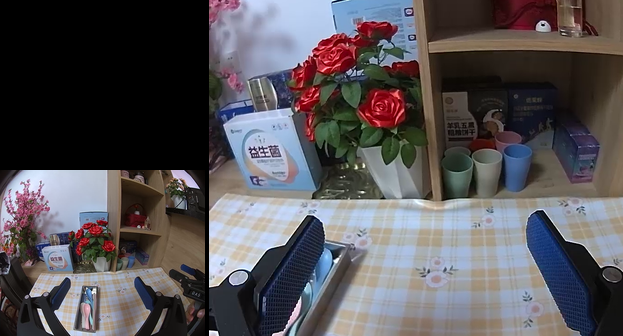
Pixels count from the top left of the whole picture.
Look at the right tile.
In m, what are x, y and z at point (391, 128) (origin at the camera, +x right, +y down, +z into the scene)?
(-0.043, -0.070, 0.494)

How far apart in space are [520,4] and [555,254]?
25.52 inches

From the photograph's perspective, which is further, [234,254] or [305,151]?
[305,151]

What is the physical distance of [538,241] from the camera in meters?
0.103

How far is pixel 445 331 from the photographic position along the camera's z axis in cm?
37.4

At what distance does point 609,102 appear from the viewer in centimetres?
52.7

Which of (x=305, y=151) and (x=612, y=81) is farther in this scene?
(x=305, y=151)

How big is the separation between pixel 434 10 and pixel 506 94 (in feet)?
0.911

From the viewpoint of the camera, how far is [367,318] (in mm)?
405

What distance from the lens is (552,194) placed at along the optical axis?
638 mm

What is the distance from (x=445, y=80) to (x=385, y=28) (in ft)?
1.100

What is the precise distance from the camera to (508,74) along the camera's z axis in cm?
77.5

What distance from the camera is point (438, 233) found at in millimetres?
559

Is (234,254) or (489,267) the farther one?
(234,254)

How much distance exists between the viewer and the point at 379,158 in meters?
0.578

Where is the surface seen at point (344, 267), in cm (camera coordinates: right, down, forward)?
(-13.0, 18.3, 48.5)

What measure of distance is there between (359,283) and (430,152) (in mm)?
283
